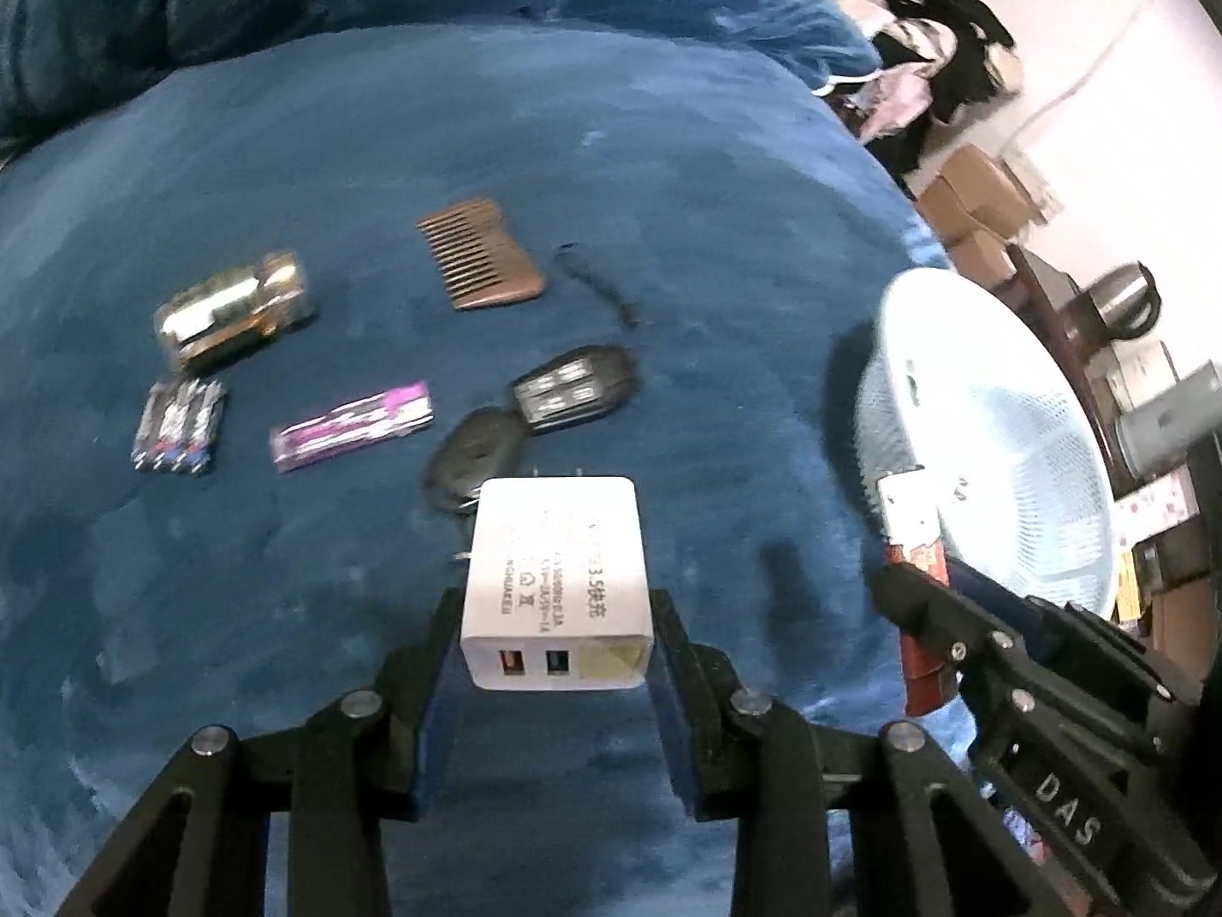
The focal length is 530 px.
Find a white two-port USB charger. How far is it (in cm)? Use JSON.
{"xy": [554, 587], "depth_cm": 11.0}
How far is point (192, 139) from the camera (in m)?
0.31
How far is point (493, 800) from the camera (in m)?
0.19
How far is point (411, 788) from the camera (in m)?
0.06
